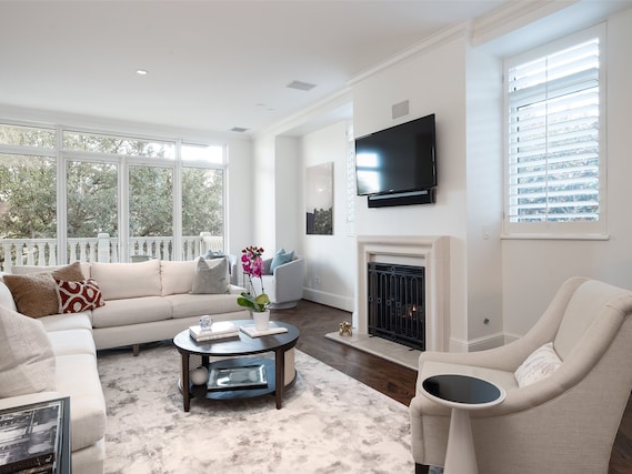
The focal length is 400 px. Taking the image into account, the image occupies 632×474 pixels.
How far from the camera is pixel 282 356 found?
269 cm

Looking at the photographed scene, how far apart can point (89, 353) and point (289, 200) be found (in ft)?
15.2

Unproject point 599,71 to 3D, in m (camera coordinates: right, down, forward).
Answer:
(2.16, -1.26, 3.03)

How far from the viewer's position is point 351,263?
570cm

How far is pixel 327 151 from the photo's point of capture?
20.3 ft

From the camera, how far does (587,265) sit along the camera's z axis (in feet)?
10.3

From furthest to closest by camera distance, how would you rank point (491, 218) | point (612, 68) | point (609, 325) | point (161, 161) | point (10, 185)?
1. point (161, 161)
2. point (10, 185)
3. point (491, 218)
4. point (612, 68)
5. point (609, 325)

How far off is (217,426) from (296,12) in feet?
10.1

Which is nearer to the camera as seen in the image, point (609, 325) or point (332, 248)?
point (609, 325)

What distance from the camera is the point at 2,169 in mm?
5557

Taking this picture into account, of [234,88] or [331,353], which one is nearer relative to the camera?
[331,353]

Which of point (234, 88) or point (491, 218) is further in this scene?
point (234, 88)

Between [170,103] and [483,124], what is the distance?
4.12 meters

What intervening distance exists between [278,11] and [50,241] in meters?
4.92

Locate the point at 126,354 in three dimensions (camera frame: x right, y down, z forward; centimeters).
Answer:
(-185, 115, 386)

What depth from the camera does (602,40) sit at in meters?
3.01

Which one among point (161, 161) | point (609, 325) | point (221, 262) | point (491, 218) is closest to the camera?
point (609, 325)

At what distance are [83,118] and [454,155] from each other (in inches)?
217

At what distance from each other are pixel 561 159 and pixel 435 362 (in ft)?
7.17

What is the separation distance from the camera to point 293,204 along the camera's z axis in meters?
6.94

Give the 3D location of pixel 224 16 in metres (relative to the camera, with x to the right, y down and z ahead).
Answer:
(-0.74, -1.81, 3.24)

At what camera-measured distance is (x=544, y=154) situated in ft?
11.1

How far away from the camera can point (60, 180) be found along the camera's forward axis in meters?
5.93
